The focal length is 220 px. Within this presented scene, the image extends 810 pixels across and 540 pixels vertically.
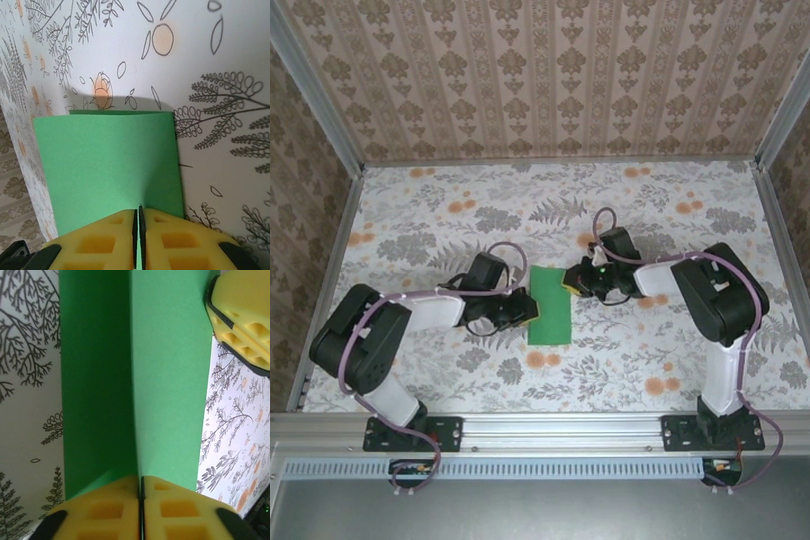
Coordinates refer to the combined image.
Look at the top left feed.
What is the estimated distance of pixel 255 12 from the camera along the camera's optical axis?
4.4 centimetres

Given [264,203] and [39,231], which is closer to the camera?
[264,203]

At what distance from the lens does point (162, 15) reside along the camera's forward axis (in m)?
0.064

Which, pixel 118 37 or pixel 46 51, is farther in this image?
pixel 46 51

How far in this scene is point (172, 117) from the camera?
0.072 meters

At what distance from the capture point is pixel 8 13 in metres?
0.213

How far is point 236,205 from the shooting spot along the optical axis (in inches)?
2.42

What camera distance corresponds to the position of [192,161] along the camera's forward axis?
71 millimetres

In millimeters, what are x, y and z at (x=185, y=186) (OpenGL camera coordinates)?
(18, -18, -77)

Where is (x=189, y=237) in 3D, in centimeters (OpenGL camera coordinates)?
(1.8, -3.3, -7.1)

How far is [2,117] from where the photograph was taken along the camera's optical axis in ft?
1.967

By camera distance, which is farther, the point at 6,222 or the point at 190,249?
the point at 6,222

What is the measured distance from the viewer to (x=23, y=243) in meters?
0.214

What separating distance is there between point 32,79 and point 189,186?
7.50 inches

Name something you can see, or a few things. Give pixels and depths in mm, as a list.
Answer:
- sheet (106, 163): 100 mm

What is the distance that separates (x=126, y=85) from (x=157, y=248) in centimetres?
5.9

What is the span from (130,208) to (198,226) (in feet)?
0.113
